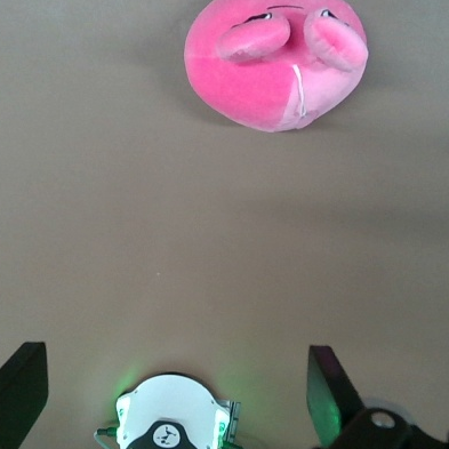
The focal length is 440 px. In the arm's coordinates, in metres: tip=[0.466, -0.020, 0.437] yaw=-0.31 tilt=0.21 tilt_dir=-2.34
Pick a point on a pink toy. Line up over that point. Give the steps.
Pink toy: at (277, 49)
Spot straight below the gripper: (227, 164)
Offset right in the picture ≈ 0.050 m
Offset up in the picture ≈ 0.127 m
Picture right, in the arm's axes = (cos(yaw), sin(yaw)) = (cos(-0.31), sin(-0.31)) = (0.952, -0.305)
Picture up, in the arm's axes = (-sin(yaw), cos(yaw)) = (0.305, 0.952)
Move = offset right * picture right + offset up * picture up = 0.050 * (0.952, -0.305) + 0.127 * (0.305, 0.952) = (0.086, 0.106) m
New position = tip + move = (0.466, -0.020) + (0.086, 0.106) = (0.552, 0.086) m
Distance to move = sqrt(0.086^2 + 0.106^2) = 0.136 m
Lined up before moving (within 0.02 m)? 0.136 >= 0.02, so no
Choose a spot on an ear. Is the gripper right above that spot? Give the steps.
Ear: at (251, 40)
Spot straight below the gripper: (227, 164)
Offset right in the picture ≈ 0.028 m
Offset up in the picture ≈ 0.134 m
Picture right, in the arm's axes = (cos(yaw), sin(yaw)) = (cos(-0.31), sin(-0.31)) = (0.952, -0.305)
Picture up, in the arm's axes = (-sin(yaw), cos(yaw)) = (0.305, 0.952)
Move = offset right * picture right + offset up * picture up = 0.028 * (0.952, -0.305) + 0.134 * (0.305, 0.952) = (0.068, 0.119) m
New position = tip + move = (0.466, -0.020) + (0.068, 0.119) = (0.534, 0.099) m
Distance to move = sqrt(0.068^2 + 0.119^2) = 0.137 m
Lined up (within 0.02 m)? 0.137 >= 0.02, so no
